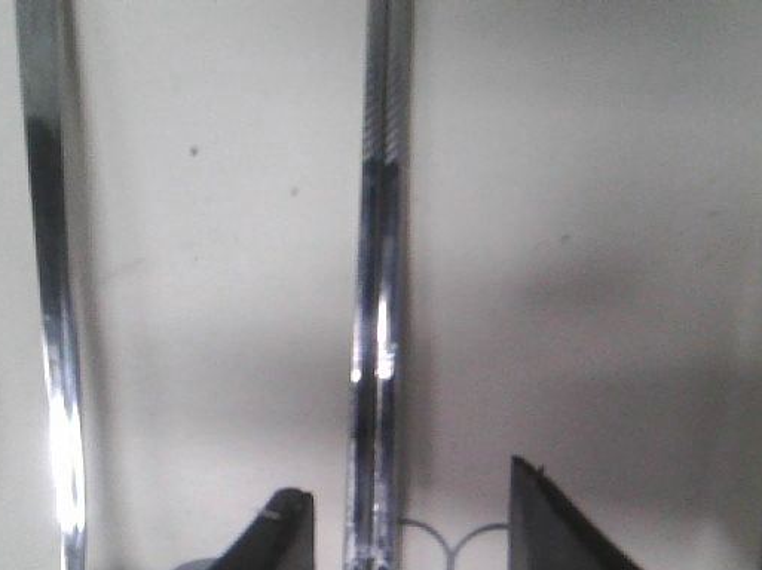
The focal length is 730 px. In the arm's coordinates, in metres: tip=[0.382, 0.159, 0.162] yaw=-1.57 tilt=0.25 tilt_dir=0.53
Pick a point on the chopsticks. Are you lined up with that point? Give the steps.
Chopsticks: pixel (379, 373)
Spot straight below the gripper: (445, 455)
Gap right in the image ≈ -0.014 m
Gap up in the image ≈ 0.019 m
Image right, in the arm's axes = (cos(yaw), sin(yaw)) = (cos(-1.57), sin(-1.57)) = (0.001, -1.000)
Image up, in the arm's axes = (-sin(yaw), cos(yaw)) = (1.000, 0.001)
Move = gap right × image right + gap up × image up = -0.014 × (0.001, -1.000) + 0.019 × (1.000, 0.001) = (0.019, 0.014) m
Goal = tip + move = (0.382, 0.159) + (0.019, 0.014) = (0.401, 0.173) m
Distance to move = √(0.019² + 0.014²) = 0.024 m
Lined up (within 0.02 m)? 0.024 ≥ 0.02, so no
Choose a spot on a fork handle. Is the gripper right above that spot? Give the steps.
Fork handle: pixel (55, 328)
Spot straight below the gripper: (445, 455)
Gap right in the image ≈ -0.083 m
Gap up in the image ≈ 0.031 m
Image right, in the arm's axes = (cos(yaw), sin(yaw)) = (cos(-1.57), sin(-1.57)) = (0.001, -1.000)
Image up, in the arm's axes = (-sin(yaw), cos(yaw)) = (1.000, 0.001)
Move = gap right × image right + gap up × image up = -0.083 × (0.001, -1.000) + 0.031 × (1.000, 0.001) = (0.031, 0.083) m
Goal = tip + move = (0.382, 0.159) + (0.031, 0.083) = (0.413, 0.242) m
Distance to move = √(0.031² + 0.083²) = 0.089 m
Lined up (within 0.02 m)? 0.089 ≥ 0.02, so no
